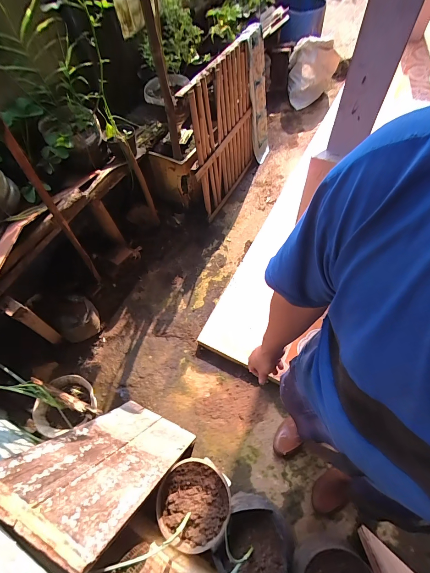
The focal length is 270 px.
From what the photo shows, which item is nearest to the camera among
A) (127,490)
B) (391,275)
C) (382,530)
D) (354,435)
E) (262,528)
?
(391,275)

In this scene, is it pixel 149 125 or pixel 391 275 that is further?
pixel 149 125

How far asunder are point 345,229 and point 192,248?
1.559 meters

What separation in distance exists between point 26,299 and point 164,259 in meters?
0.815

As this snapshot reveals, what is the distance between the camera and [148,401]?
1318 mm

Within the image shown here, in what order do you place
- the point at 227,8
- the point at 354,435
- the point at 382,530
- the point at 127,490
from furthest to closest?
1. the point at 227,8
2. the point at 382,530
3. the point at 127,490
4. the point at 354,435

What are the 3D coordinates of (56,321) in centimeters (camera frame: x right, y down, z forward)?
(-79.1, 17.5, 136.1)

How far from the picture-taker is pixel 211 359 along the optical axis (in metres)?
1.396

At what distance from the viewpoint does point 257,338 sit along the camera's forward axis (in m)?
1.463

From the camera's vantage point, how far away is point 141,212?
5.575 feet

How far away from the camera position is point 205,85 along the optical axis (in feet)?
4.198

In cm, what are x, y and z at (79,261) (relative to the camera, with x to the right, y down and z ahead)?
(-76.2, -14.3, 153.6)

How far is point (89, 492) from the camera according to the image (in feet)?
2.271

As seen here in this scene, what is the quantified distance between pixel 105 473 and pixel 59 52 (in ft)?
4.979

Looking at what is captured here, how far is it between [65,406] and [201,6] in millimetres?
2113

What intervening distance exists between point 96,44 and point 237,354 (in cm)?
154.1

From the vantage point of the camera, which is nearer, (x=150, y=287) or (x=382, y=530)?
(x=382, y=530)

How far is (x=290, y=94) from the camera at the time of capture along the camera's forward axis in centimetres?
207.8

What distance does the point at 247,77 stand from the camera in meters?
1.540

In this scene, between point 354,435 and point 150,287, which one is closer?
point 354,435

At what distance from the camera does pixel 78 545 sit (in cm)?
53.2

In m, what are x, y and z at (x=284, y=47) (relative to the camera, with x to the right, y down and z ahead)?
(0.510, -1.743, 1.991)

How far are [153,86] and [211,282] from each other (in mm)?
1016
